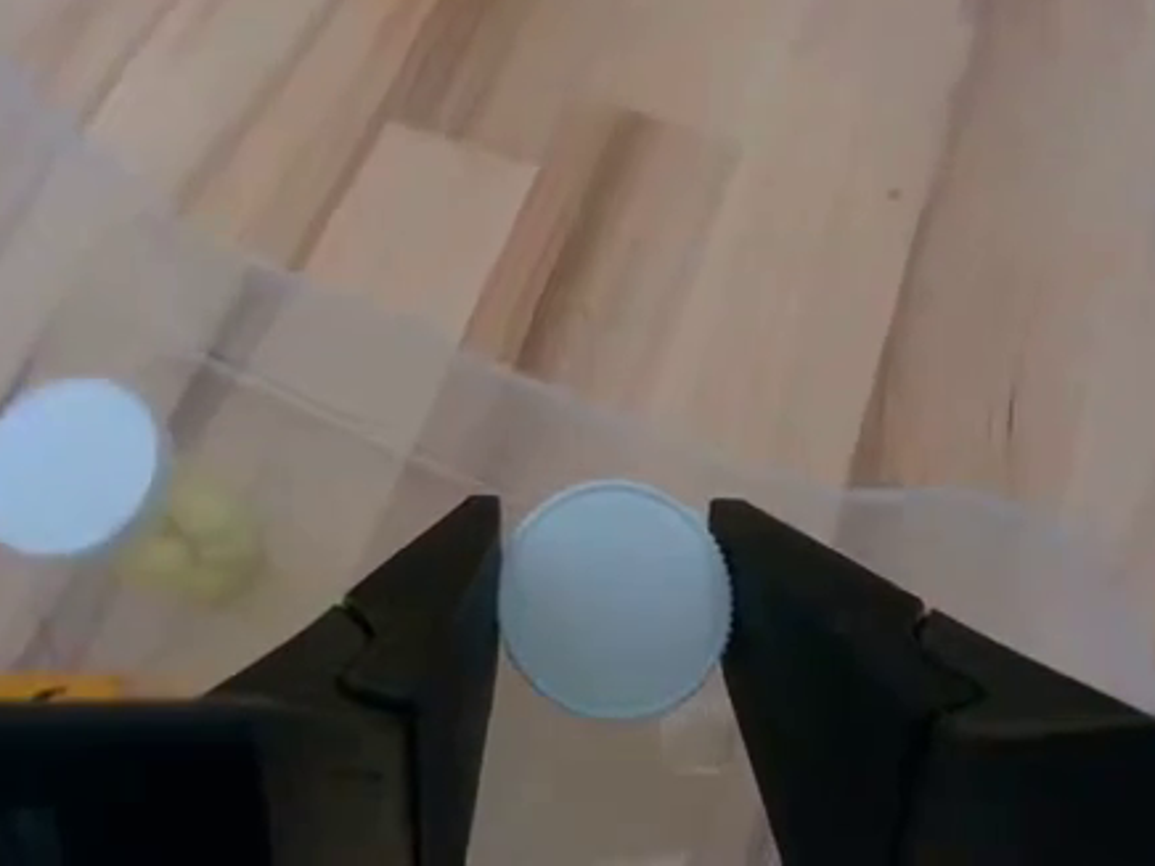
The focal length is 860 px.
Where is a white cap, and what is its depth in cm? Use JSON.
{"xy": [618, 589], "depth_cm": 8.9}
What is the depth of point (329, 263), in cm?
20.2
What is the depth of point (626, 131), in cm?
21.8
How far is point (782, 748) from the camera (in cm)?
8.2
